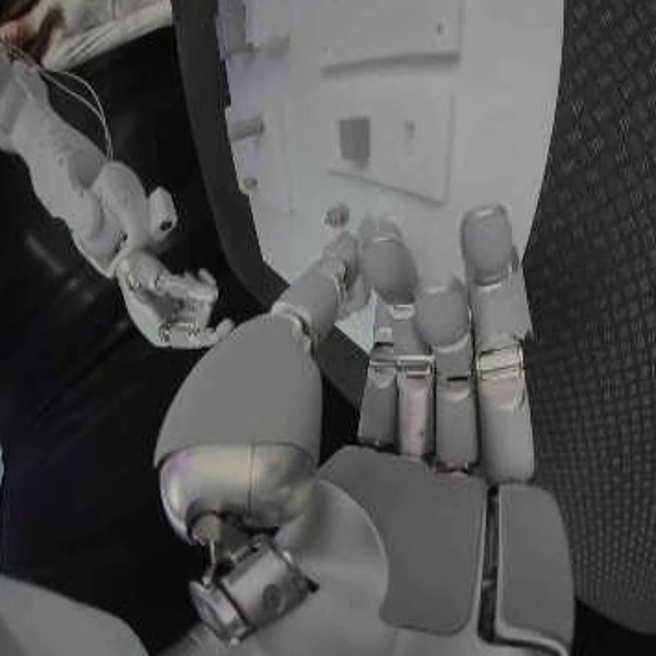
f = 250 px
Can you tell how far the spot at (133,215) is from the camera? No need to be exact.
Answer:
27 cm.
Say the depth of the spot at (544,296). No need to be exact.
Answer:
11 cm.
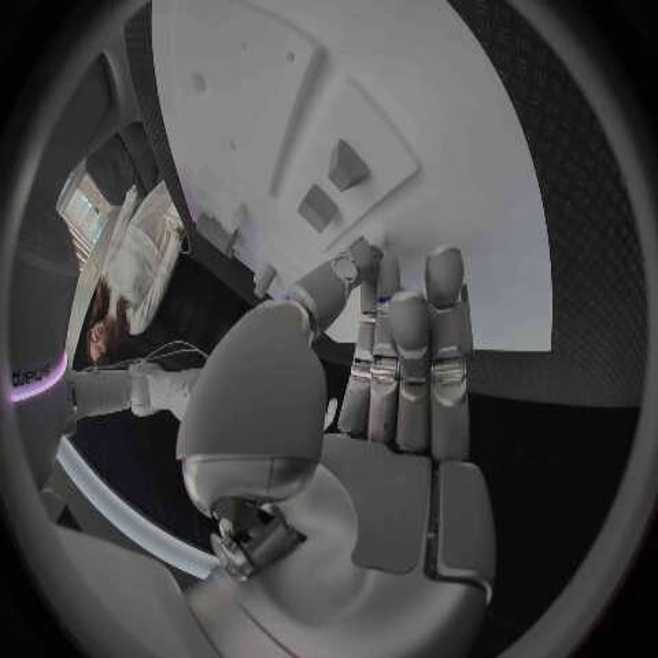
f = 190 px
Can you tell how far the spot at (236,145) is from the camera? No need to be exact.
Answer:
11 cm.
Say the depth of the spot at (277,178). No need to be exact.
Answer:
13 cm.
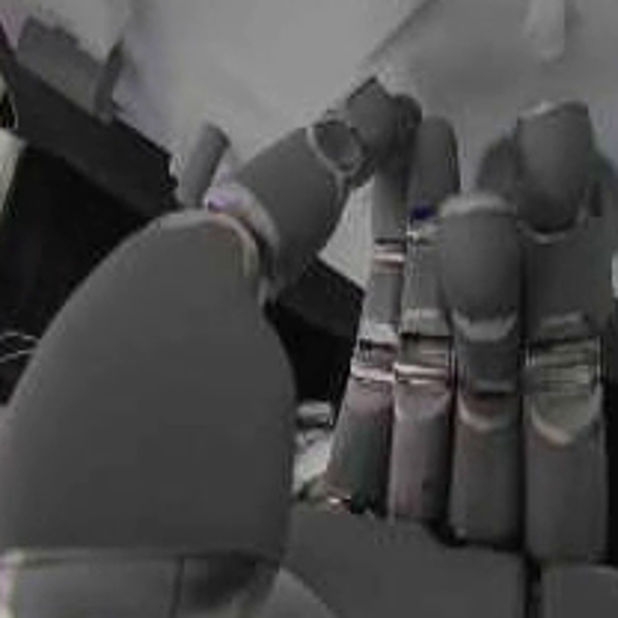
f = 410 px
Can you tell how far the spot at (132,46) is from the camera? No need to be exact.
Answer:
19 cm.
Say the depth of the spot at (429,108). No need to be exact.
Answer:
14 cm.
